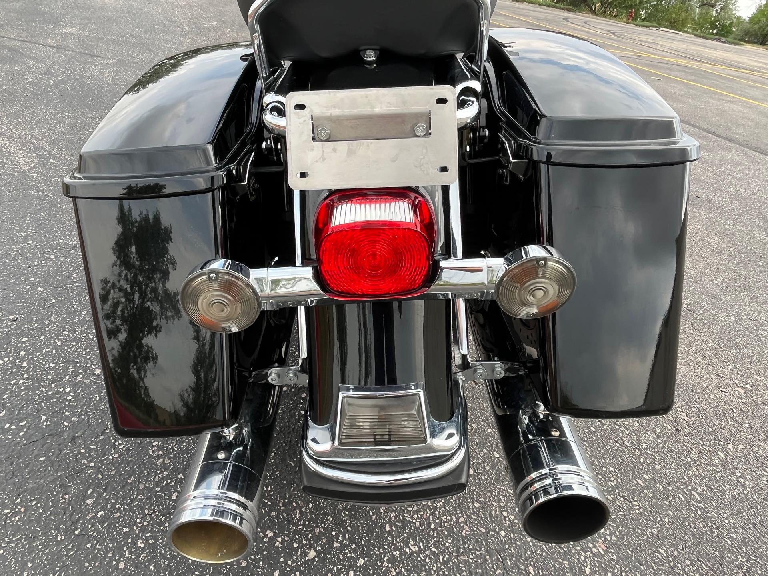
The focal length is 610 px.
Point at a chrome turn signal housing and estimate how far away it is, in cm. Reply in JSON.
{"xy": [221, 297], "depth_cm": 59.7}
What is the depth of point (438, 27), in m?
0.738
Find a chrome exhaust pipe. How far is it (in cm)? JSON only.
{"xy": [537, 442], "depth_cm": 74.7}
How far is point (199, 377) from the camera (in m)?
0.734
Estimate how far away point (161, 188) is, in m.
0.713
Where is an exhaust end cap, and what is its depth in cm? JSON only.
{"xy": [564, 511], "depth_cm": 74.0}
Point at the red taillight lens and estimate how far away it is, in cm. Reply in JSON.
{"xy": [375, 243], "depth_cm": 59.8}
